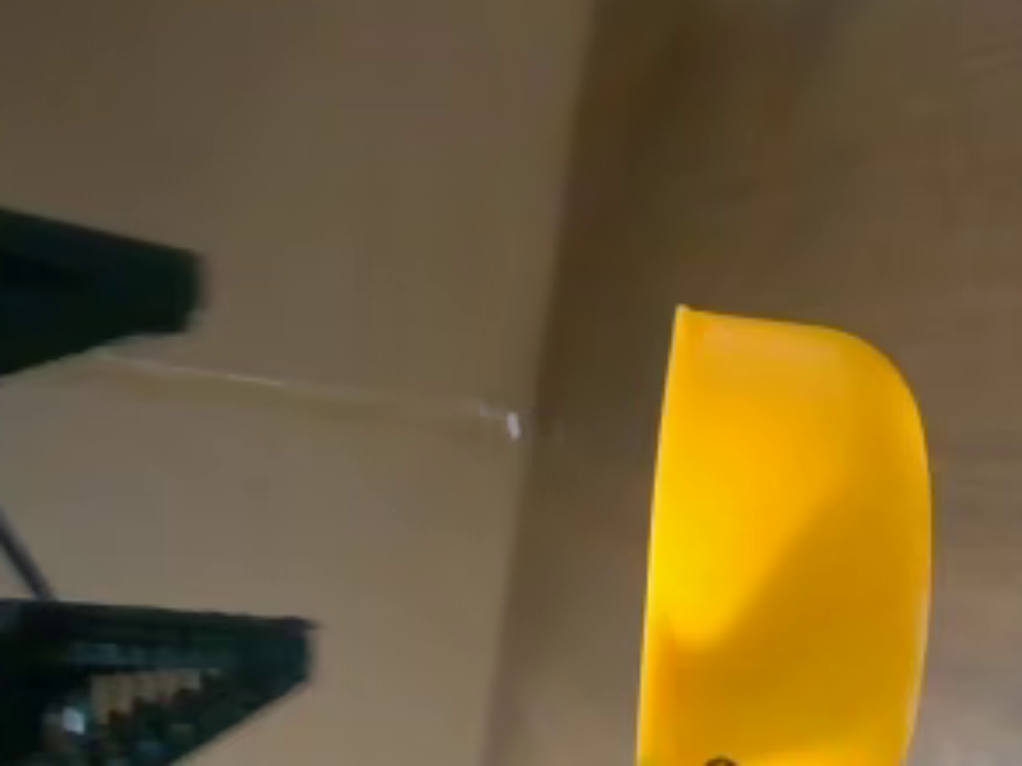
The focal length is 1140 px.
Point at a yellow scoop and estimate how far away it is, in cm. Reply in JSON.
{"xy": [789, 585], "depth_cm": 10.9}
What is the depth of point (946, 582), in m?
0.413
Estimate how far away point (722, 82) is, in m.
0.662
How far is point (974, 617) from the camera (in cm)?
39.6
